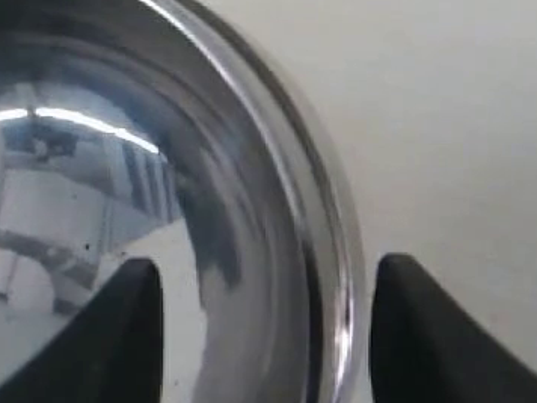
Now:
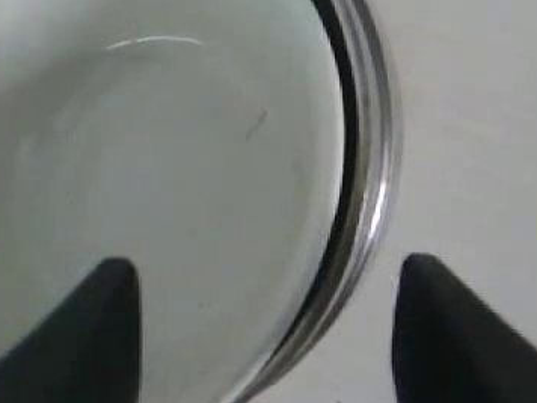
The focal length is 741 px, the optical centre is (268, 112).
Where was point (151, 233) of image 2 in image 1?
hidden
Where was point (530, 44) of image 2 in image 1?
[502, 146]
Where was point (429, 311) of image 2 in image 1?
on the gripper
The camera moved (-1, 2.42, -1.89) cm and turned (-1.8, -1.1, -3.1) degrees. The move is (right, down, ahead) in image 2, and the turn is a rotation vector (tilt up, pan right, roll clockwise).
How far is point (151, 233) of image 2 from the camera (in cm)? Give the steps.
Same point in image 1: hidden, so can't triangulate
Estimated depth ≈ 21.5 cm
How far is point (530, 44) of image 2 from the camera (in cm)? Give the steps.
Same point in image 1: (502, 146)
Lens distortion: small
Corrected for the turn = (502, 146) rotated by (1.8, 1.1, 3.1) degrees = (516, 136)
Shift in y = 136 − 44 = 92 px
Pixels from centre = 136 − 112 = 24 px
Depth = (focal length × move down − pixels from centre × move ahead) / shift = (741 × 2.42 − 24 × (-1.89)) / 92 = (1793.22 − (-45.36)) / 92 = 1838.58 / 92 = 20.0 cm
